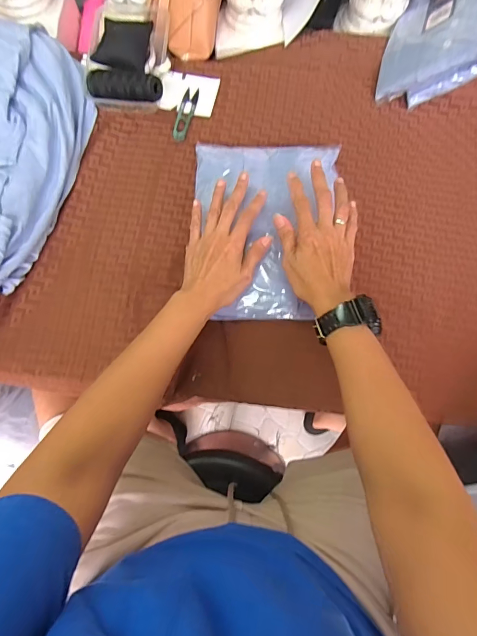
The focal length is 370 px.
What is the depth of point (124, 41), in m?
0.574
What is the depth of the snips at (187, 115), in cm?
58.8
